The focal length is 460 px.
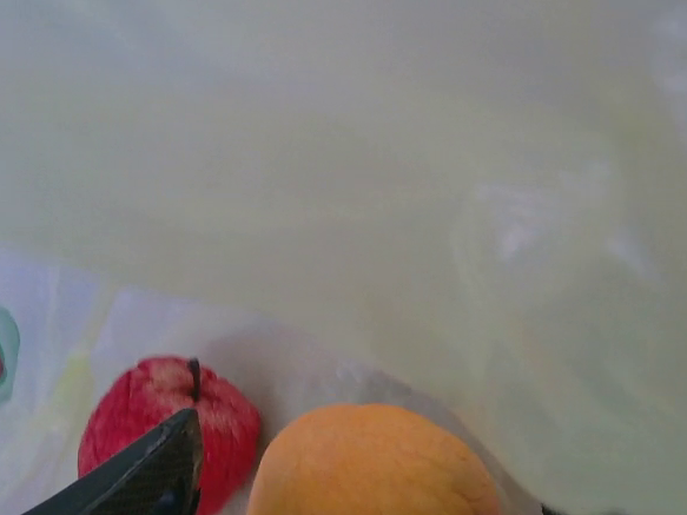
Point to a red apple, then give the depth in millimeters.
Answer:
[219,423], 171 millimeters

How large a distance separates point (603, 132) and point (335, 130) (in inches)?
5.49

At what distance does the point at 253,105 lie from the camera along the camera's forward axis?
29.5 centimetres

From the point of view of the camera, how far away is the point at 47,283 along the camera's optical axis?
37.9cm

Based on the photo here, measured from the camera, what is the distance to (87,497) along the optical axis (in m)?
0.061

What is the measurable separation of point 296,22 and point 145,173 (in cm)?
15.8

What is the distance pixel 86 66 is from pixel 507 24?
37.5 cm

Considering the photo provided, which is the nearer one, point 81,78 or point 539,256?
point 539,256

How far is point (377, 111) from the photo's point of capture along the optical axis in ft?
0.759

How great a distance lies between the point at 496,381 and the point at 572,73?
112 mm

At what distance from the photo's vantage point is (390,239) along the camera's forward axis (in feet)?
0.626

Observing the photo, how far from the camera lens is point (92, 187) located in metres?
0.383

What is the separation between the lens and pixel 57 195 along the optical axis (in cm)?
40.0

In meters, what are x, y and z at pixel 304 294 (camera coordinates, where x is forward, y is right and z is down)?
(0.215, -0.018, 0.017)

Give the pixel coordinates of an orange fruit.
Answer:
(372, 482)

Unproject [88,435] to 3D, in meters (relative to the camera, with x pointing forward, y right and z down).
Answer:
(0.172, -0.094, 0.066)

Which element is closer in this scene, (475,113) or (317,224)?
(475,113)

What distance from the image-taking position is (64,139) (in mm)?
410

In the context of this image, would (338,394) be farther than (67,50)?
No
